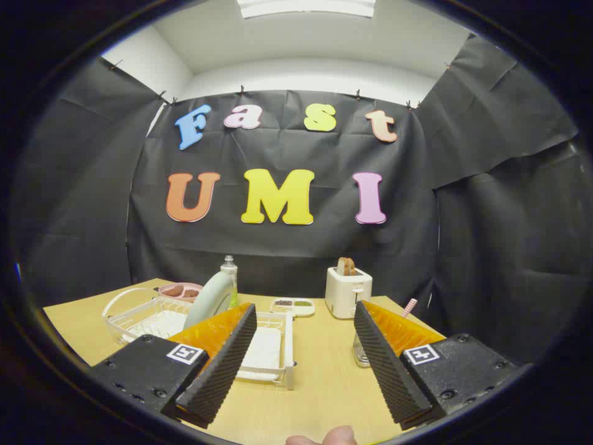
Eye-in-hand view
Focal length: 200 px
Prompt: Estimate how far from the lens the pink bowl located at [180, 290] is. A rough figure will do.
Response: 69 cm from the camera.

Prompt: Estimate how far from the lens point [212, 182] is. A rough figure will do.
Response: 95 cm from the camera.

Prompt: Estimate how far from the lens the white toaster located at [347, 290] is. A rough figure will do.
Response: 57 cm from the camera.

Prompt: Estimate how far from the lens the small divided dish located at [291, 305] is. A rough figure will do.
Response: 67 cm from the camera.

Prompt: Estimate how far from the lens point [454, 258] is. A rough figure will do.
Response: 73 cm from the camera.

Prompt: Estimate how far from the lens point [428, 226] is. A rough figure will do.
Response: 90 cm from the camera.

